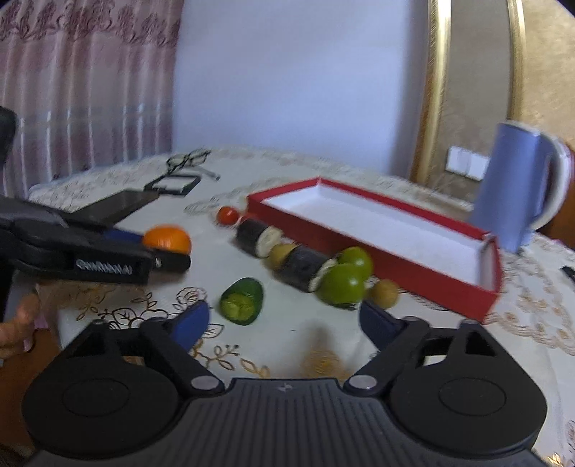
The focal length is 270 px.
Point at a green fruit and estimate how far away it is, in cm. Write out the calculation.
Pixel: (356, 257)
Opposite edges: (343, 250), (372, 272)
Apparent span = sqrt((372 - 343)^2 + (272 - 250)^2) = 36 px
Physical span: about 3.4 cm
Depth = focal length * physical span / apparent span = 270 * 3.4 / 36 = 25.5 cm
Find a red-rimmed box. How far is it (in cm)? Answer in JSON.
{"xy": [440, 258], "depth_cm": 30.8}
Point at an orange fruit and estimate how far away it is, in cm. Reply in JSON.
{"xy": [162, 237], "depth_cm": 19.9}
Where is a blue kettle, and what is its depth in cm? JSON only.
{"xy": [512, 206], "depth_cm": 34.3}
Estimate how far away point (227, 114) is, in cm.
116.7
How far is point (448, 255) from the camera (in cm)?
31.5
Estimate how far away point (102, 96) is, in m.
0.846
